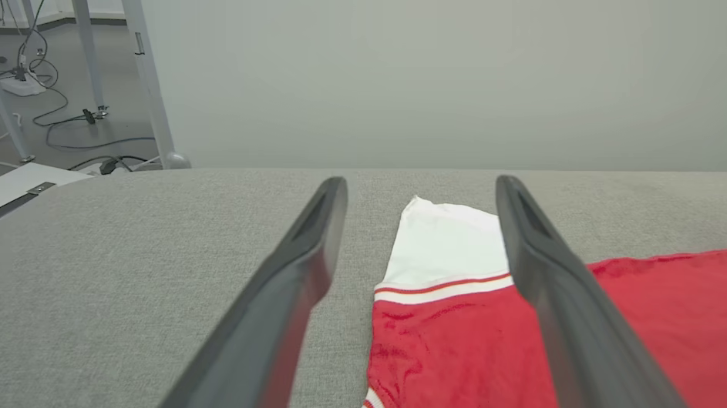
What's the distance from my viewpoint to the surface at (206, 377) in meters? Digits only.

0.062

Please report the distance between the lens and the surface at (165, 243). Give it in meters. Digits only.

0.335

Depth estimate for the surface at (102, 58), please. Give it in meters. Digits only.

2.122

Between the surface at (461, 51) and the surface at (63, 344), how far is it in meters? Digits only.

0.573

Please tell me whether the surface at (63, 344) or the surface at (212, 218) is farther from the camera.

surface at (212, 218)

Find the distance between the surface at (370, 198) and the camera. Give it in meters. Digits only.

0.389

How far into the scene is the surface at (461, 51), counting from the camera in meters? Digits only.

0.572

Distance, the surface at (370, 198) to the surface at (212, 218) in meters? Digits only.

0.149

